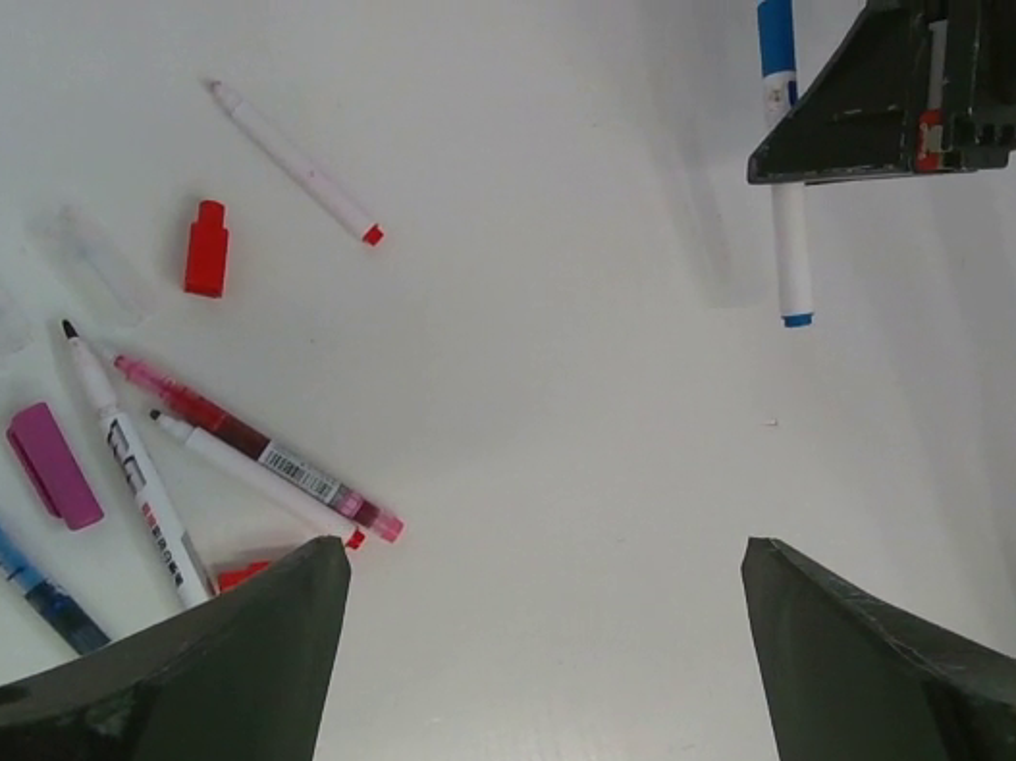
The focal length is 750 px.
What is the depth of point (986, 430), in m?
0.480
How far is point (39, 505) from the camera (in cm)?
24.1
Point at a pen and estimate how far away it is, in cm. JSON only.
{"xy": [51, 602], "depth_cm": 23.3}
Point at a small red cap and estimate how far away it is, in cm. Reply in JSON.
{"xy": [209, 239], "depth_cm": 27.0}
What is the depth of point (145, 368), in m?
0.257
